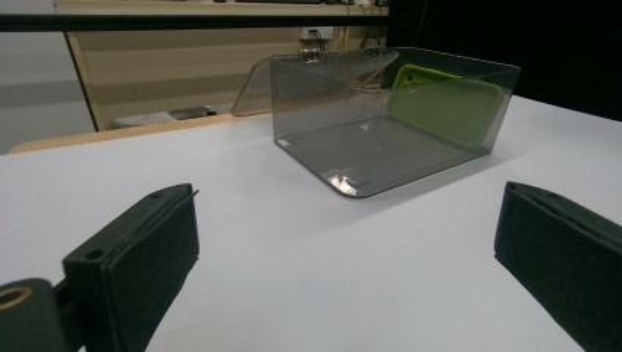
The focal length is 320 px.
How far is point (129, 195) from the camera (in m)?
0.28
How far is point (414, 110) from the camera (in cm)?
26.7
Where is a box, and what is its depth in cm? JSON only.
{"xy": [388, 113], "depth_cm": 25.2}
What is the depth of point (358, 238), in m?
0.24
